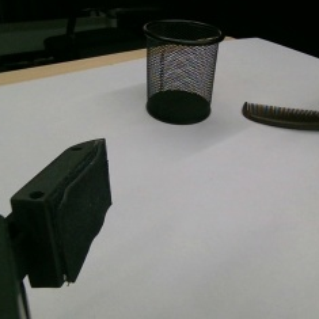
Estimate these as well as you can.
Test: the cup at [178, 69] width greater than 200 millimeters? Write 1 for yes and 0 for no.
0
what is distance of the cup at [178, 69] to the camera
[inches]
About 12.3 inches
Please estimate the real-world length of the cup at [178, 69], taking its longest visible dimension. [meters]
About 0.126 meters
